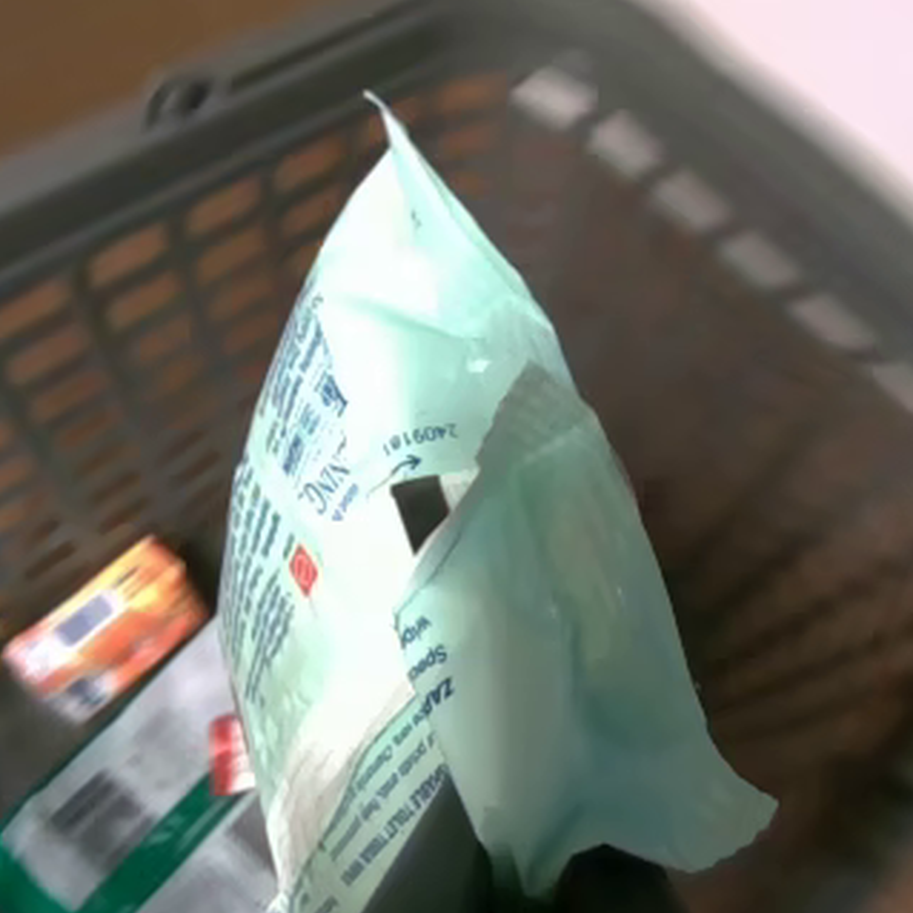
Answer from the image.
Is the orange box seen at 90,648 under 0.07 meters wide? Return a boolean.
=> True
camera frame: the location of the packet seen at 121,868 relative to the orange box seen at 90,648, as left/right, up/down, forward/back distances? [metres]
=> 0.013 meters to the right, 0.095 meters down, 0.001 meters forward.
